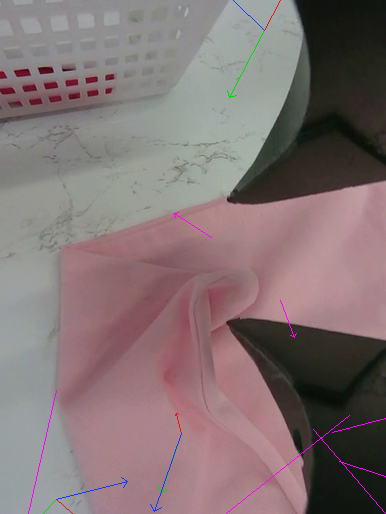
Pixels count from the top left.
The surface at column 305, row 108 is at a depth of 6 centimeters.
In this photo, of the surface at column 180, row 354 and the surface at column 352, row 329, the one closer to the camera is the surface at column 180, row 354.
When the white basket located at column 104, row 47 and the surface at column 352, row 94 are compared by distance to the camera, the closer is the surface at column 352, row 94.
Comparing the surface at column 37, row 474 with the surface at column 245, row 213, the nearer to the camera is the surface at column 37, row 474.
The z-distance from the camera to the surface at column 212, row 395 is 17 centimeters.
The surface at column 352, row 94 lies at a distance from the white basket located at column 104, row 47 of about 13 centimeters.
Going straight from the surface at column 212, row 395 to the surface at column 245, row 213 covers 11 centimeters.
